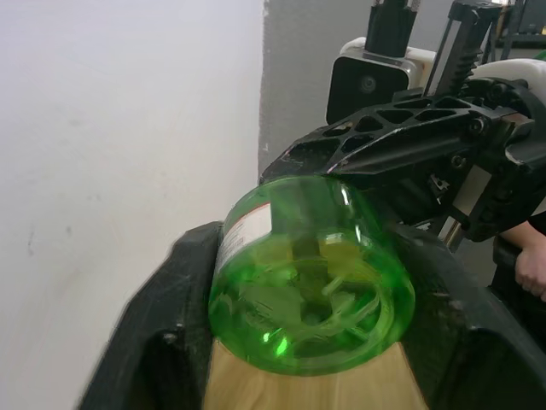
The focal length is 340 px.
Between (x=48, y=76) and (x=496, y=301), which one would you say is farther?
(x=48, y=76)

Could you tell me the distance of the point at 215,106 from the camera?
18.62 inches

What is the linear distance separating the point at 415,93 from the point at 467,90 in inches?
0.74

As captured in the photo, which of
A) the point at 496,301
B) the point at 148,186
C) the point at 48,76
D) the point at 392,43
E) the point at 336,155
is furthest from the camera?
the point at 148,186

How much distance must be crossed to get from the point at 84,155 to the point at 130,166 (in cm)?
5.5

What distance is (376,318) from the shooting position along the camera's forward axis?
0.073 meters

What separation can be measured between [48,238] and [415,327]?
9.69 inches

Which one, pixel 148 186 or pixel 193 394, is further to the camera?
pixel 148 186

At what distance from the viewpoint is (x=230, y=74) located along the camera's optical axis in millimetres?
510

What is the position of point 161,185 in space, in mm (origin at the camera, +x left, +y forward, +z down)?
(119, 362, -18)

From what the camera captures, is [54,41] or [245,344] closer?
[245,344]

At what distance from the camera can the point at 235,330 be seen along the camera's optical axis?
2.90 inches

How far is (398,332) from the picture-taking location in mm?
73

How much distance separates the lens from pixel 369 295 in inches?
2.84

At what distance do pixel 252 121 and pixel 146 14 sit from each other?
1.105 feet

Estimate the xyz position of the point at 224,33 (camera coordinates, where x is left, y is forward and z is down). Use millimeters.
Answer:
(67, 473, -238)

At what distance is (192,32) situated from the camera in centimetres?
39.0

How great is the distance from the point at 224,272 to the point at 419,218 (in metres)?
0.078

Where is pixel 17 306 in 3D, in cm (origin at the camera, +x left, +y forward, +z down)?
(16.5, 21.5, 6.7)

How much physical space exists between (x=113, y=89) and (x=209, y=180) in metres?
0.215

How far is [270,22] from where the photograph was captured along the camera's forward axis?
58.5 cm

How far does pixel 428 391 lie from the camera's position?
67 millimetres

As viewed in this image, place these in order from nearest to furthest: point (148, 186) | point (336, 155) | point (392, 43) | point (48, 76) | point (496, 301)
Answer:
1. point (496, 301)
2. point (336, 155)
3. point (392, 43)
4. point (48, 76)
5. point (148, 186)
